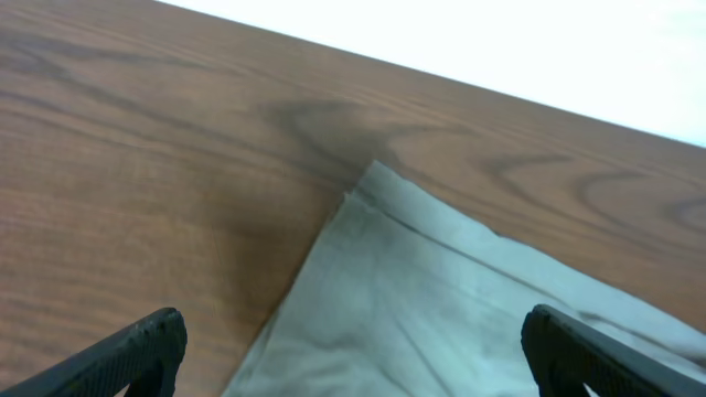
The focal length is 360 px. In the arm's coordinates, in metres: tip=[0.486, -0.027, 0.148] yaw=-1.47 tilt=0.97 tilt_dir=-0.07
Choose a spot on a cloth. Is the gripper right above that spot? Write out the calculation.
Cloth: at (395, 323)
Where the gripper would land: (295, 362)
Offset right in the image ≈ 0.067 m
Offset up in the image ≈ 0.026 m
Image right, in the arm's axes = (cos(yaw), sin(yaw)) = (cos(-1.47), sin(-1.47)) = (0.101, -0.995)
Image up, in the arm's axes = (-sin(yaw), cos(yaw)) = (0.995, 0.101)
Move = offset right × image right + offset up × image up = 0.067 × (0.101, -0.995) + 0.026 × (0.995, 0.101) = (0.033, -0.064) m
Target = tip + move = (0.486, -0.027) + (0.033, -0.064) = (0.519, -0.091) m
Distance to move = √(0.033² + (-0.064)²) = 0.072 m
Lined up (within 0.02 m)? 0.072 ≥ 0.02, so no
